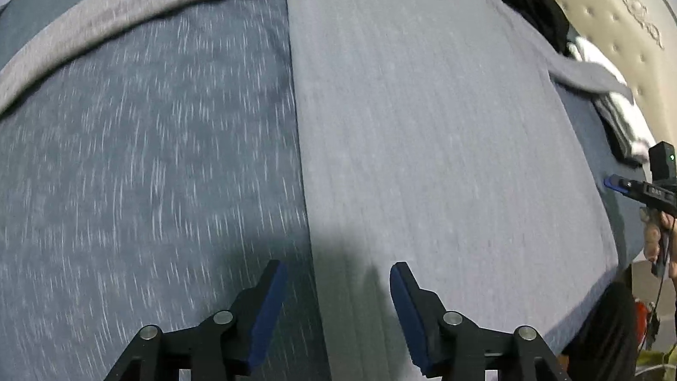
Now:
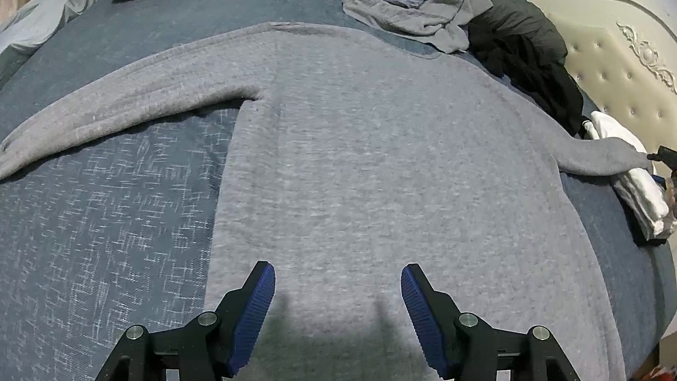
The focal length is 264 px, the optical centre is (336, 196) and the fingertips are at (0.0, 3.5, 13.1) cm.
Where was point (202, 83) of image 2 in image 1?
out of view
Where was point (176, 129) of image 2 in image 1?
[219, 9]
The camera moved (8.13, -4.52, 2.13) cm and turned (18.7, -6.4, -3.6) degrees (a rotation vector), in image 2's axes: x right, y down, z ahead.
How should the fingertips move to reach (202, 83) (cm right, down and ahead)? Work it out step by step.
Match in image 1: out of view, so can't triangulate
Depth ≈ 25.0 cm
Right of the camera ≈ -15.0 cm
Down from the camera ≈ -12.7 cm
From the fingertips = (right, down, depth) − fingertips = (-15.0, -12.7, 25.0) − (0.0, 3.5, 13.1) = (-15.0, -16.2, 11.9) cm
Between the fingers? no
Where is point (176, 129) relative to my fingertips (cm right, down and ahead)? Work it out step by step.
Match in image 1: (219, 9)
Lens distortion: large, but it mostly cancels out here
Corrected for the turn = (219, 9) rotated by (-18.7, 6.4, 3.6) degrees = (274, 117)
Disparity in x = 274 − 176 = 98 px
Pixels from centre = 274 − 336 = -62 px
Depth = (focal length × move right − pixels from centre × move ahead) / disparity = (264 × 8.13 − (-62) × 2.13) / 98 = (2146.32 − (-132.06)) / 98 = 2278.38 / 98 = 23.2 cm
Right of the camera ≈ -16.5 cm
Down from the camera ≈ -6.9 cm
From the fingertips = (right, down, depth) − fingertips = (-16.5, -6.9, 23.2) − (0.0, 3.5, 13.1) = (-16.5, -10.4, 10.1) cm
Between the fingers? no
